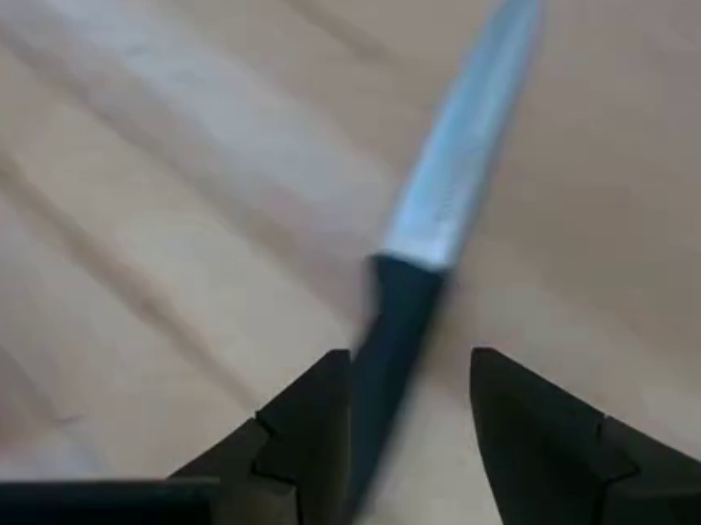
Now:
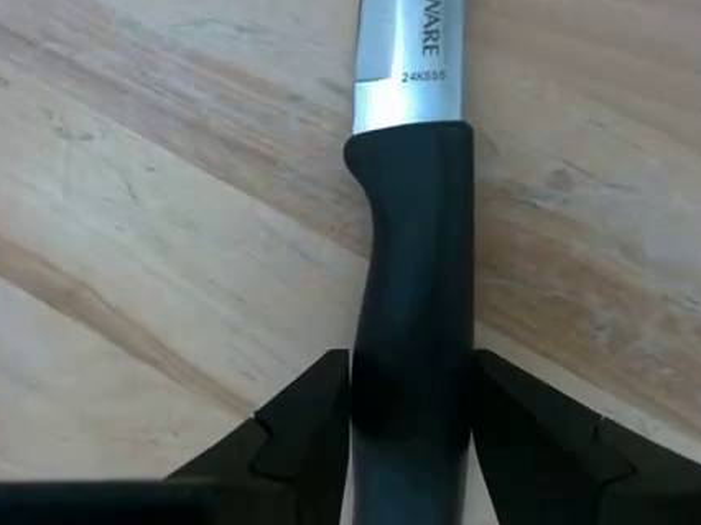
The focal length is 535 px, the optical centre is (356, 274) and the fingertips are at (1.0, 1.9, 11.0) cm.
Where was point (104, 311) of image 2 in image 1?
[178, 322]
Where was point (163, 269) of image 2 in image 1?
[219, 304]
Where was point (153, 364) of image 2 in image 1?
[201, 359]
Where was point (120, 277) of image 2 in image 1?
[192, 303]
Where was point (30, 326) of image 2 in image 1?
[120, 324]
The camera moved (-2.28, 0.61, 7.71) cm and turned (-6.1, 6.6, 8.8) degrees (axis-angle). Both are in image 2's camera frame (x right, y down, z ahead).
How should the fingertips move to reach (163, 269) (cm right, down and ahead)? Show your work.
Match in image 1: (219, 304)
Lens distortion: too large to triangulate
Estimated depth ≈ 9.4 cm
Right of the camera = (x - centre x) × depth / focal length = (163 - 356) × 9.4 / 535 = -3.4 cm
Down from the camera = (y - centre y) × depth / focal length = (269 - 274) × 9.4 / 535 = -0.1 cm
From the fingertips = (right, down, depth) - fingertips = (-3.4, -0.1, 9.4) - (1.0, 1.9, 11.0) = (-4.4, -2.0, -1.6) cm
Between the fingers? no
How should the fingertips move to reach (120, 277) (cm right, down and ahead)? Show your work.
Match in image 1: (192, 303)
Lens distortion: small
Corrected for the turn = (192, 303) rotated by (6.1, -6.6, -8.8) degrees = (125, 277)
Disparity in x = 125 - 120 = 5 px, too small to triangulate
Estimated depth ≈ 9.6 cm
Right of the camera = (x - centre x) × depth / focal length = (120 - 356) × 9.6 / 535 = -4.2 cm
Down from the camera = (y - centre y) × depth / focal length = (277 - 274) × 9.6 / 535 = 0.1 cm
From the fingertips = (right, down, depth) - fingertips = (-4.2, 0.1, 9.6) - (1.0, 1.9, 11.0) = (-5.2, -1.8, -1.4) cm
Between the fingers? no
